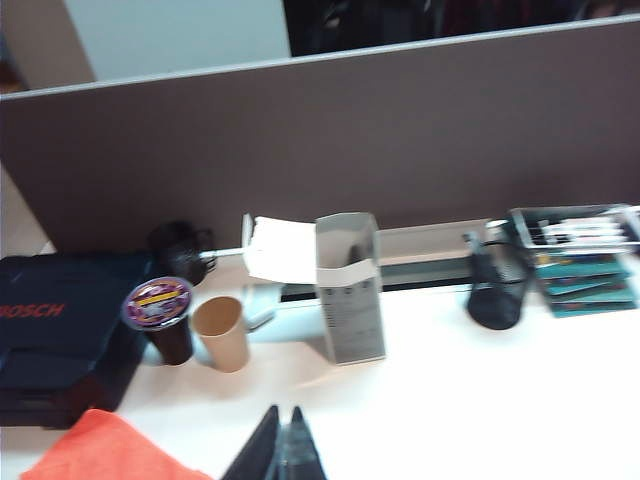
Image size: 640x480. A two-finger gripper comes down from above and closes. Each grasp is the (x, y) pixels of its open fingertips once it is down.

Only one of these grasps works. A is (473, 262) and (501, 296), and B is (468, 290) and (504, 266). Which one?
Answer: B

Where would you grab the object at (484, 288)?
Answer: [[465, 280], [532, 288]]

